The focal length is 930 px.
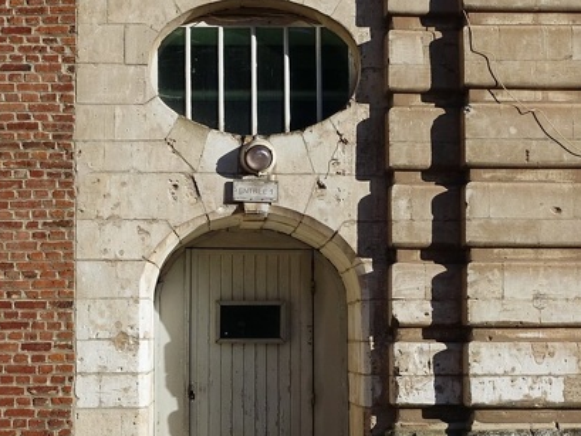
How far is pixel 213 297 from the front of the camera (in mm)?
7293

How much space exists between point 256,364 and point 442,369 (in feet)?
5.19

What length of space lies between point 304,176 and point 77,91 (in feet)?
5.57

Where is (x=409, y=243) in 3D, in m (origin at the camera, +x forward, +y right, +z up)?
(6.41, 0.81, -0.18)

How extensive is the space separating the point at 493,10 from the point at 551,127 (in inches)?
35.1

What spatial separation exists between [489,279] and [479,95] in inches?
49.2

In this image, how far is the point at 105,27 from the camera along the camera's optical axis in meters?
6.60

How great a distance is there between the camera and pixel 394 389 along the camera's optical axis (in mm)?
6314

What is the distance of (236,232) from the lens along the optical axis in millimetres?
7293

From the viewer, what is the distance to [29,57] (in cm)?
654

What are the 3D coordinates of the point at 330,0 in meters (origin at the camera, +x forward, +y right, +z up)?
(6.76, 0.28, 1.53)

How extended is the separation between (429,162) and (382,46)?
0.91 meters

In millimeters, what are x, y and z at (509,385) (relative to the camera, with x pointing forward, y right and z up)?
(6268, 1463, -1130)

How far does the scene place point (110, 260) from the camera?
6390 mm

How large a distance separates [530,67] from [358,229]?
62.8 inches

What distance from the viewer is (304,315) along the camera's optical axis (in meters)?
7.33

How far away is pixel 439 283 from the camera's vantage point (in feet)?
21.1

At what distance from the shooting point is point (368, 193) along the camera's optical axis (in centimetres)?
661
